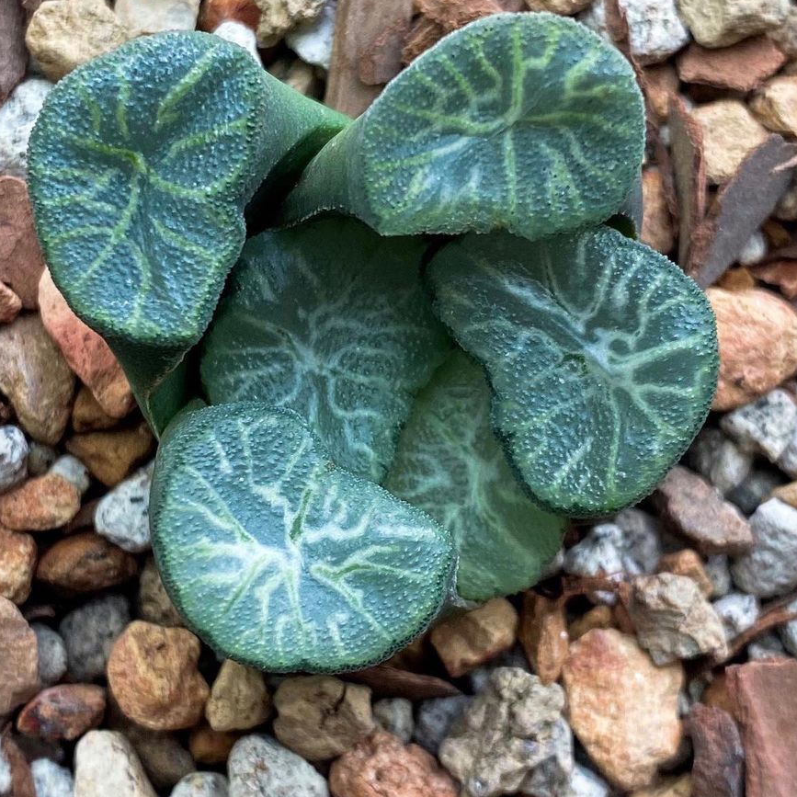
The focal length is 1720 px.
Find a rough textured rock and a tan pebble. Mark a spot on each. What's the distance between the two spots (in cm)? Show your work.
Rough textured rock: pixel (623, 706), depth ≈ 12.4 cm
Tan pebble: pixel (475, 635), depth ≈ 12.6 cm
Gap across the image ≈ 1.2 cm
Depth gap = 12.6 − 12.4 = 0.2 cm
Distance = √(gap across the image² + depth gap²) = √(1.2² + 0.2²) = 1.2 cm
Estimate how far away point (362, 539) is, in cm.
10.5
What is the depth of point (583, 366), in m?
0.110
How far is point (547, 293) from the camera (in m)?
0.110
